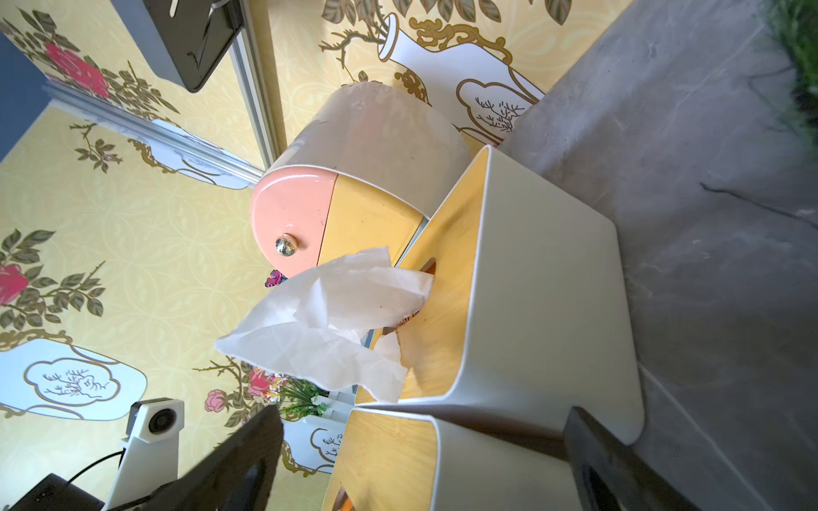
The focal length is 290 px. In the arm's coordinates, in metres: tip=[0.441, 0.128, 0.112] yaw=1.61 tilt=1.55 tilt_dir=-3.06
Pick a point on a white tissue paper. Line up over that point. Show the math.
White tissue paper: at (299, 334)
Going straight down, the gripper lands at: (637, 500)
Gap right in the picture ≈ -0.033 m
Gap up in the picture ≈ 0.043 m
Picture right, in the arm's axes = (cos(yaw), sin(yaw)) = (cos(1.61), sin(1.61)) = (-0.039, 0.999)
Picture up, in the arm's axes = (-sin(yaw), cos(yaw)) = (-0.999, -0.039)
Move = gap right × picture right + gap up × picture up = -0.033 × (-0.039, 0.999) + 0.043 × (-0.999, -0.039) = (-0.042, -0.035) m
Goal = tip + move = (0.441, 0.128) + (-0.042, -0.035) = (0.399, 0.093) m
Distance to move = √((-0.042)² + (-0.035)²) = 0.055 m
Lined up before the move (within 0.02 m)? 0.055 ≥ 0.02, so no
